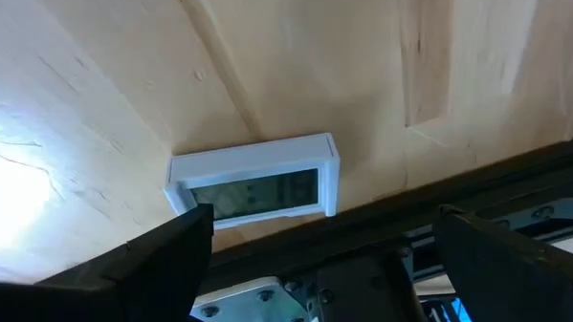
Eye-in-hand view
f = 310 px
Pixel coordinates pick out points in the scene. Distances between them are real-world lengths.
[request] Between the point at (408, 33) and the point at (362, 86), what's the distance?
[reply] ~2.2 centimeters
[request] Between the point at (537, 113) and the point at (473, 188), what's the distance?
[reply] ~4.3 centimeters
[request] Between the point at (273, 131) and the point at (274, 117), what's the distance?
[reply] ~0.7 centimeters
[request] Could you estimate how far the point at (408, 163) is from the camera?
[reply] ~14.1 centimeters
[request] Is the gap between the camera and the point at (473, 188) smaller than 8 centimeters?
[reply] No
